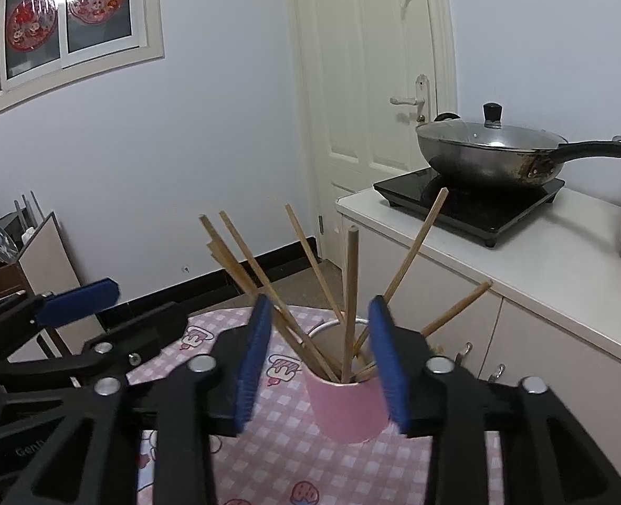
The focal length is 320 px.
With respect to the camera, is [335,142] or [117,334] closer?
[117,334]

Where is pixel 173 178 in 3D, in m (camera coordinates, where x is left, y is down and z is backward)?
(0.672, -0.352, -1.461)

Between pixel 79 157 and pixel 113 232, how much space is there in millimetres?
413

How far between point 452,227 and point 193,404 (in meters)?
0.522

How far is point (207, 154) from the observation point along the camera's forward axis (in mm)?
1496

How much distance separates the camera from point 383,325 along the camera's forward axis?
0.107 metres

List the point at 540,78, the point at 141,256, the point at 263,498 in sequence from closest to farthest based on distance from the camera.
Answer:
the point at 263,498 → the point at 540,78 → the point at 141,256

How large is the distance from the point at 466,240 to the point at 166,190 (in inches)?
55.35

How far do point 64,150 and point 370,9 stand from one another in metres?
1.456

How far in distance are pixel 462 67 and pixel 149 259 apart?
63.47 inches

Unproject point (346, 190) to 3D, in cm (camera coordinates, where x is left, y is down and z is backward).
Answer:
(-17.0, -29.3, -152.7)

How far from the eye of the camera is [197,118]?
1.400 metres

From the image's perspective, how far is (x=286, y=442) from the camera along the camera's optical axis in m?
0.294

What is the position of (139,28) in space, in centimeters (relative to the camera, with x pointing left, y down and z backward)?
(84.8, -106.2, -113.4)

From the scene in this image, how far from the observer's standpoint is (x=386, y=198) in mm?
606

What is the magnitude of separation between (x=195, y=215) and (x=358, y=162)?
0.854 m

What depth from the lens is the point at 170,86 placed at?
4.192ft

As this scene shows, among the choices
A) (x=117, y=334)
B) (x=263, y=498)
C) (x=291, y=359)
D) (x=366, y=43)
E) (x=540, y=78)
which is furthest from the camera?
(x=366, y=43)

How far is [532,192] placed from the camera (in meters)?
0.496

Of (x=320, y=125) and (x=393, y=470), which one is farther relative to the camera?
(x=320, y=125)

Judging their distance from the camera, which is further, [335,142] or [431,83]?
[335,142]

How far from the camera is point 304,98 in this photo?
5.063ft

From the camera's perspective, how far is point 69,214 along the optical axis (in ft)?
4.122
